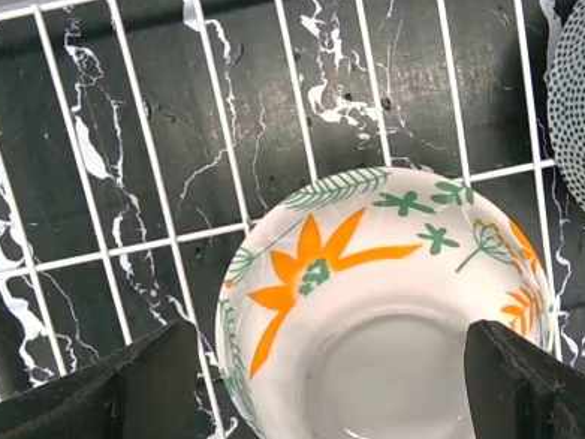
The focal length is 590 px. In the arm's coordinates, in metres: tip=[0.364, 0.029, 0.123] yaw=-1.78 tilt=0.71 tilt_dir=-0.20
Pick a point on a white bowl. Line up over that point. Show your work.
White bowl: pixel (353, 292)
Spot straight below the gripper: (332, 322)
Error right in the image ≈ 0.006 m
Error up in the image ≈ 0.007 m
Image right, in the arm's axes = (cos(yaw), sin(yaw)) = (cos(-1.78), sin(-1.78)) = (-0.208, -0.978)
Image up, in the arm's axes = (-sin(yaw), cos(yaw)) = (0.978, -0.208)
Move = error right * image right + error up * image up = 0.006 * (-0.208, -0.978) + 0.007 * (0.978, -0.208) = (0.006, -0.007) m
Target = tip + move = (0.364, 0.029) + (0.006, -0.007) = (0.370, 0.022) m
Length of the move = sqrt(0.006^2 + (-0.007)^2) = 0.009 m
Already lined up (within 0.02 m)? 0.009 < 0.02, so yes
